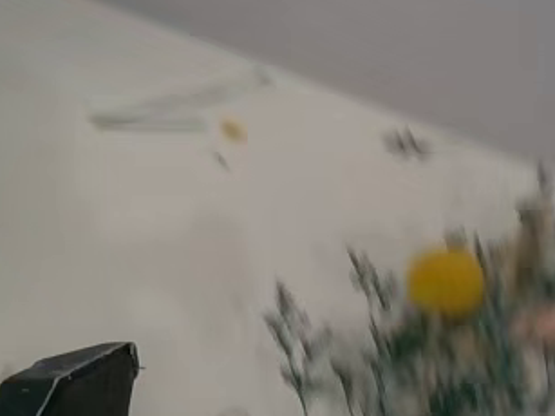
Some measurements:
Distance of the sprig at (460, 407) relative to the surface at (306, 393)?
[1] 5.2 cm
[2] 1.2 cm
[3] 2.4 cm
[1]
The surface at (452, 317) vs the surface at (91, 402): how much deeper into the scene is the first?
[1] 17.4 cm
[2] 9.8 cm
[1]
What distance separates the surface at (489, 346) from the camera?
[1] 24.9 cm
[2] 53.9 cm
[1]
What distance is the sprig at (460, 407) from the camera at?
[1] 16.2 cm
[2] 33.4 cm
[3] 23.3 cm
[4] 11.3 cm
[3]
